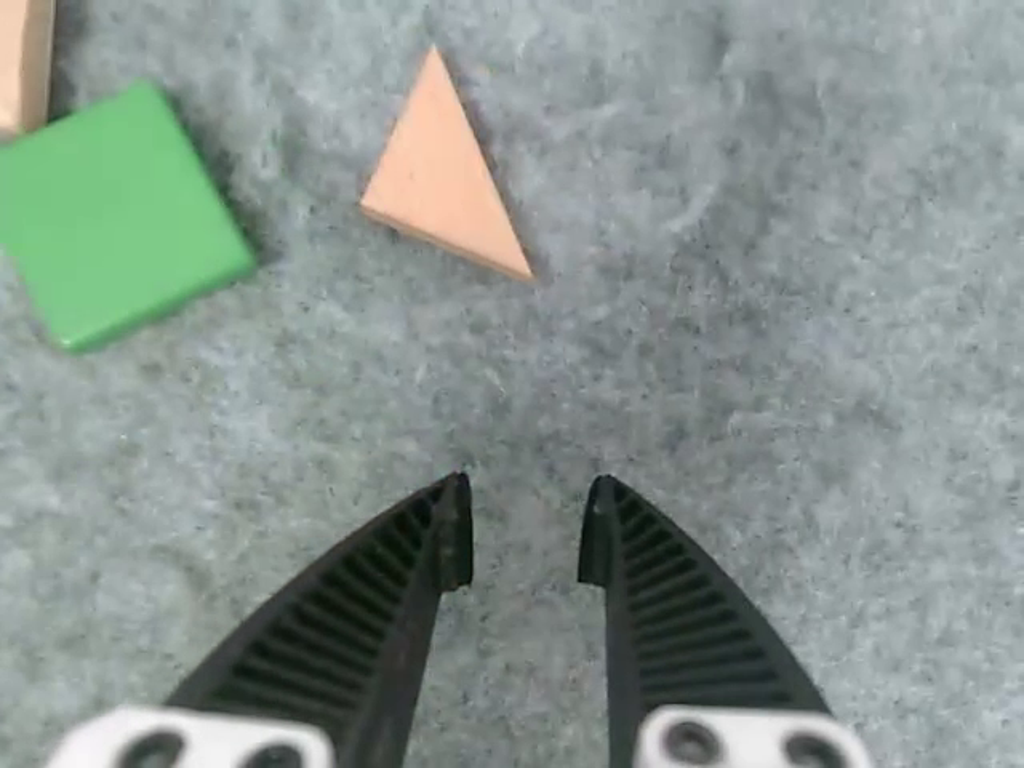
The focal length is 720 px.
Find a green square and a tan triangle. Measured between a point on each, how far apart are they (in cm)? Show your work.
Green square: at (112, 218), depth ≈ 12.4 cm
Tan triangle: at (444, 173), depth ≈ 13.6 cm
Offset in the image plane ≈ 5.6 cm
Depth offset = 13.6 - 12.4 = 1.2 cm
Straight-line distance = √(offset in the image plane² + depth offset²) = √(5.6² + 1.2²) = 5.7 cm
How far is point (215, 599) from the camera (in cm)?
13.6
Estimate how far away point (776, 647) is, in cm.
8.9
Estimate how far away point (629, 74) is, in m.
0.15
